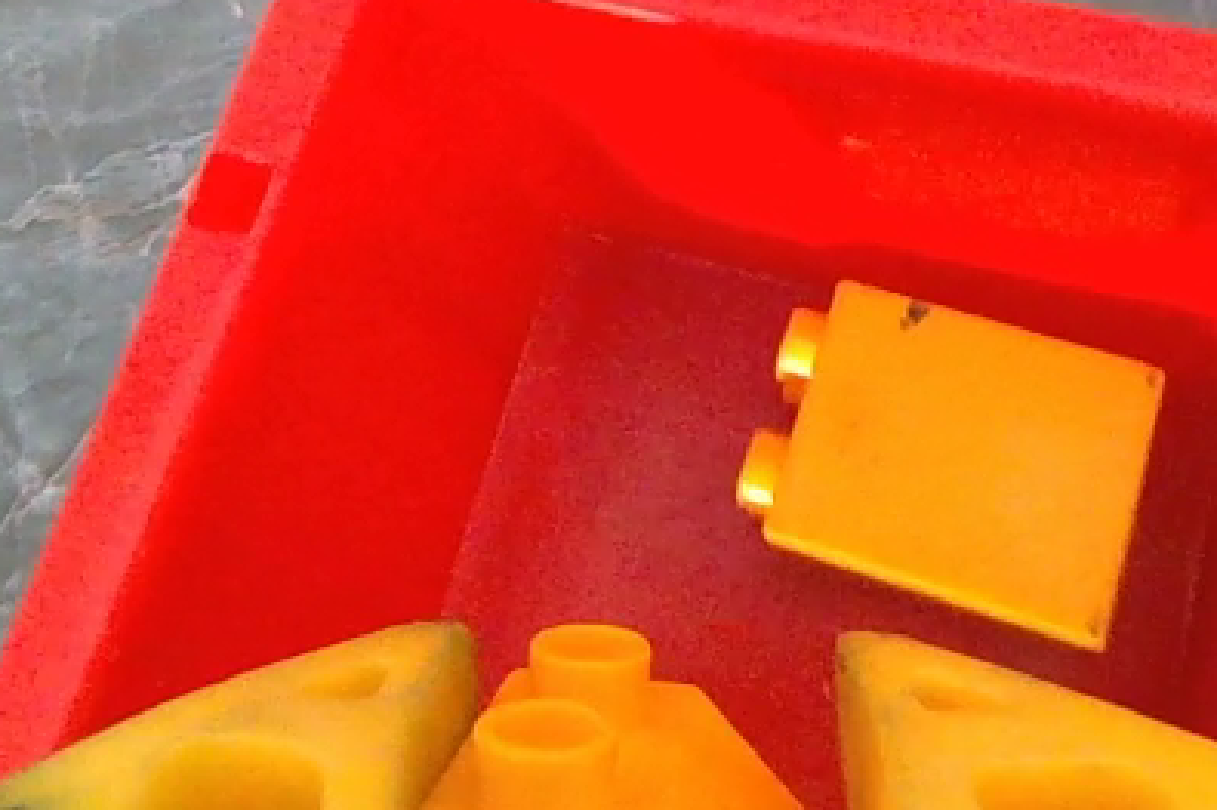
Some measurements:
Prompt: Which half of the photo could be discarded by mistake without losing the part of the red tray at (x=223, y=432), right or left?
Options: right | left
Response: right

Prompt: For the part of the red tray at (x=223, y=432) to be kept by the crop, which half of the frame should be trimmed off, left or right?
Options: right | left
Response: right

